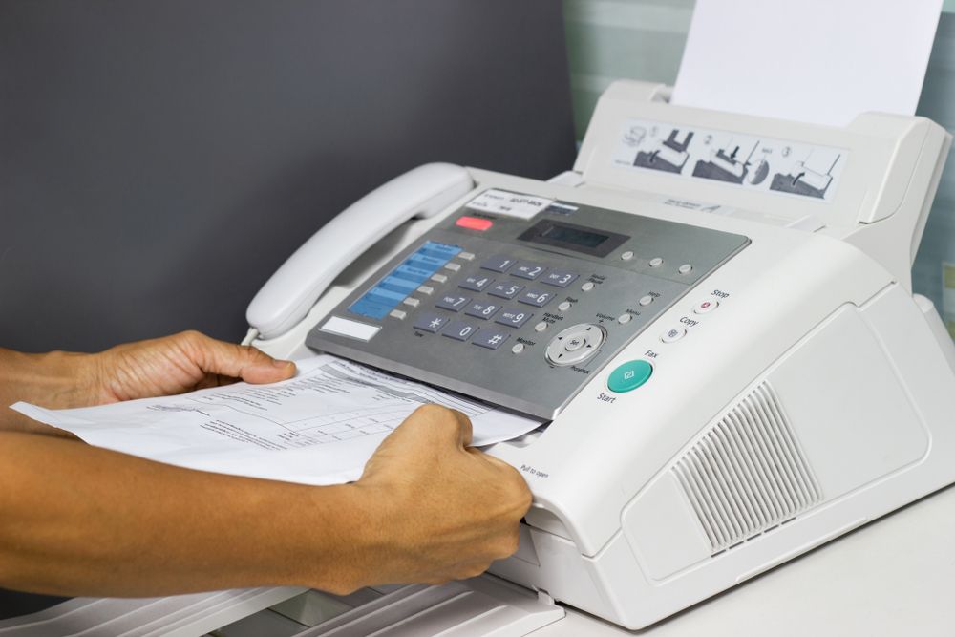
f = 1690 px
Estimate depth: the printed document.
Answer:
Approx. 95.0 centimeters.
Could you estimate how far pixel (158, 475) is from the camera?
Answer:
Approx. 83.8 centimeters.
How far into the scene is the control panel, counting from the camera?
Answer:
Approx. 102.8 centimeters.
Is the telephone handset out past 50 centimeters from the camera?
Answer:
Yes.
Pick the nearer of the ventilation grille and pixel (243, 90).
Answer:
The ventilation grille.
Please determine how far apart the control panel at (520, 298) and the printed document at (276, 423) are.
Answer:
Approx. 17.5 centimeters.
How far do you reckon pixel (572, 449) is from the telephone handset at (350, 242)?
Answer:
Approx. 28.2 centimeters.
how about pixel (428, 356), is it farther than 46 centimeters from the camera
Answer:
Yes.
